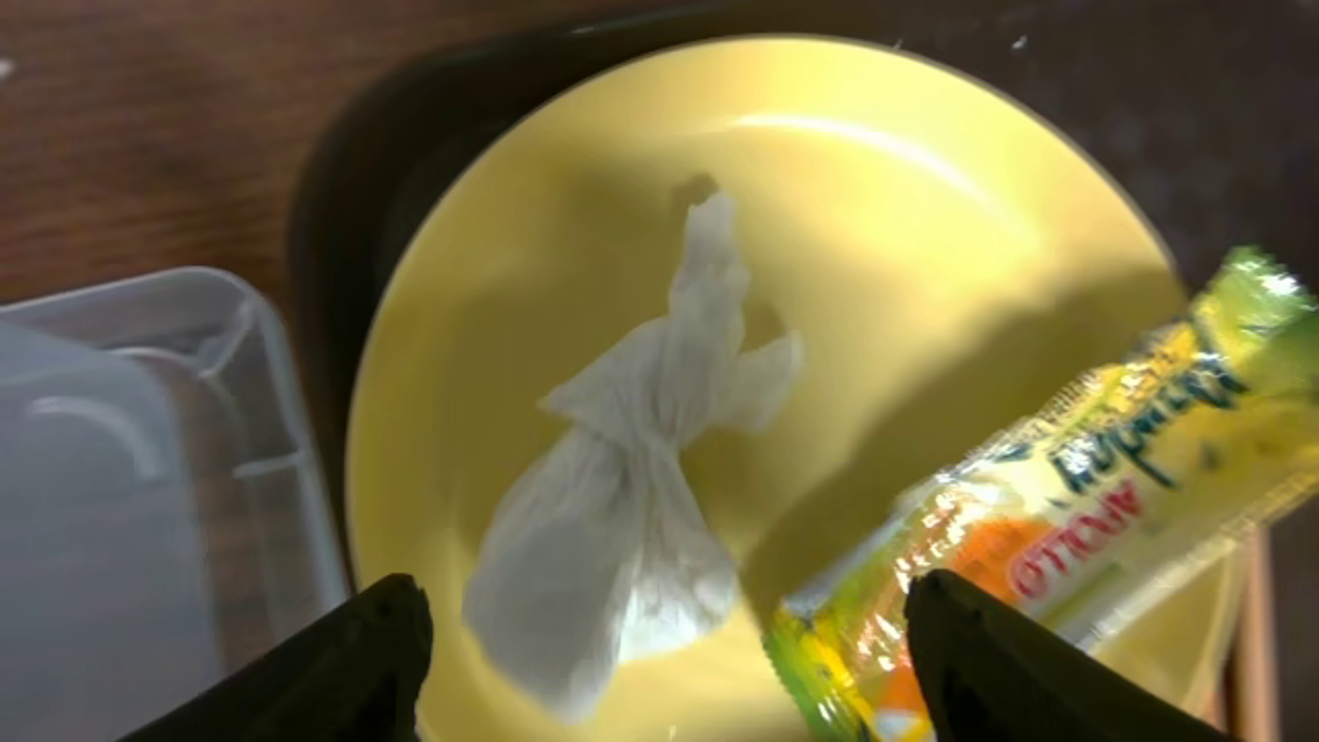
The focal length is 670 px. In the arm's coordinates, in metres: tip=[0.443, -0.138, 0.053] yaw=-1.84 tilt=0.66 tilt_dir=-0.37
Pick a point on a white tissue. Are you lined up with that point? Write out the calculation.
White tissue: pixel (602, 586)
Going straight down, the gripper lands at: (643, 577)
Gap right in the picture ≈ -0.008 m
Gap up in the picture ≈ -0.001 m
Picture right, in the arm's axes = (cos(yaw), sin(yaw)) = (cos(-1.84), sin(-1.84)) = (-0.266, -0.964)
Picture up, in the arm's axes = (-sin(yaw), cos(yaw)) = (0.964, -0.266)
Move = gap right × picture right + gap up × picture up = -0.008 × (-0.266, -0.964) + (-0.001) × (0.964, -0.266) = (0.001, 0.008) m
New position = tip + move = (0.443, -0.138) + (0.001, 0.008) = (0.444, -0.130) m
Distance to move = √(0.001² + 0.008²) = 0.008 m
Lined up (within 0.02 m)? 0.008 < 0.02, so yes
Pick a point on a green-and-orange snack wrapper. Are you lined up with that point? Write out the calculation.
Green-and-orange snack wrapper: pixel (1105, 495)
Going straight down, the gripper lands at: (643, 577)
Gap right in the picture ≈ 0.097 m
Gap up in the picture ≈ 0.017 m
Picture right, in the arm's axes = (cos(yaw), sin(yaw)) = (cos(-1.84), sin(-1.84)) = (-0.266, -0.964)
Picture up, in the arm's axes = (-sin(yaw), cos(yaw)) = (0.964, -0.266)
Move = gap right × picture right + gap up × picture up = 0.097 × (-0.266, -0.964) + 0.017 × (0.964, -0.266) = (-0.009, -0.098) m
New position = tip + move = (0.443, -0.138) + (-0.009, -0.098) = (0.434, -0.236) m
Distance to move = √((-0.009)² + (-0.098)²) = 0.098 m
Lined up (within 0.02 m)? 0.098 ≥ 0.02, so no
